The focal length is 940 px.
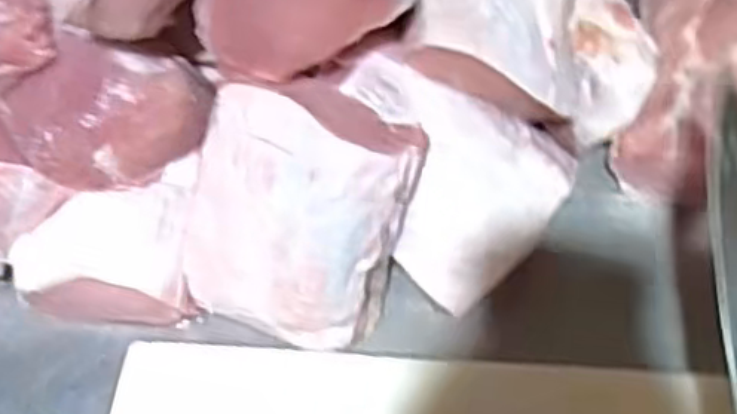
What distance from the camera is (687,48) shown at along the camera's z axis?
0.588m

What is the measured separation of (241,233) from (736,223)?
0.874 ft

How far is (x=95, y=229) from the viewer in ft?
1.908

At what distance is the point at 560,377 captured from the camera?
559 millimetres

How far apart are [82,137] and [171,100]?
51mm

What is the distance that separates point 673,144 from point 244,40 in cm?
26.4

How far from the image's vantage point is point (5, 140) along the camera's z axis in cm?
55.7

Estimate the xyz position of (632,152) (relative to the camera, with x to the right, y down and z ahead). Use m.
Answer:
(0.166, -0.034, 0.577)

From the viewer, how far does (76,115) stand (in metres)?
0.539

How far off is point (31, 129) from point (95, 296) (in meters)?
0.104

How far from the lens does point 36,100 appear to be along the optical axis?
0.553 metres

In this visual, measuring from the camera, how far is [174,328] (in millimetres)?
609

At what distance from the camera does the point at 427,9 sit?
1.786 ft

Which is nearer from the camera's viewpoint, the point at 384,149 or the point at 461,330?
the point at 384,149

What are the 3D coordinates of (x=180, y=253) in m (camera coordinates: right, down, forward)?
(-0.109, 0.026, 0.576)

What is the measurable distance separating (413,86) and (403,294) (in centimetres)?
13.5

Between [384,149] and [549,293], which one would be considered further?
[549,293]

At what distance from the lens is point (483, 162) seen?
0.554 metres

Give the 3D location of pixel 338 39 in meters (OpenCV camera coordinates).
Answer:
(-0.016, -0.091, 0.510)

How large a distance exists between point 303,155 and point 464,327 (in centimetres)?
16.5
